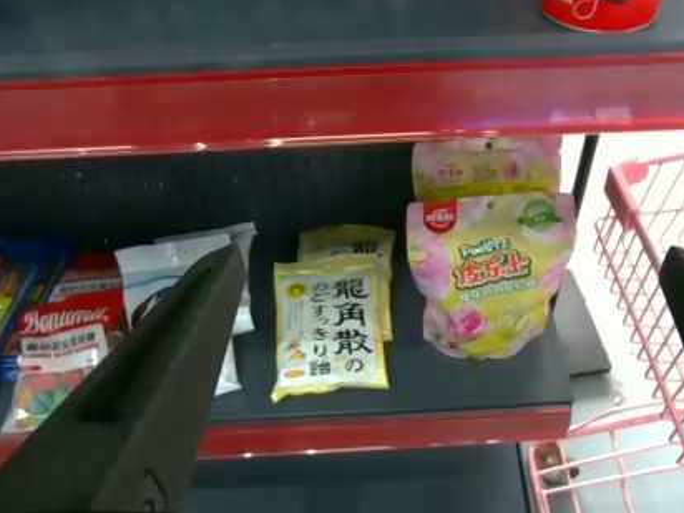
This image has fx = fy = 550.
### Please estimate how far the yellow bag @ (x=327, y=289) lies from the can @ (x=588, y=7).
46.4 centimetres

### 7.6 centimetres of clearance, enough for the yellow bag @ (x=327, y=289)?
no

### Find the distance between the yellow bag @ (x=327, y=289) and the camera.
67.7 centimetres

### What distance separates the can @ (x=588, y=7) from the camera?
28.3 centimetres

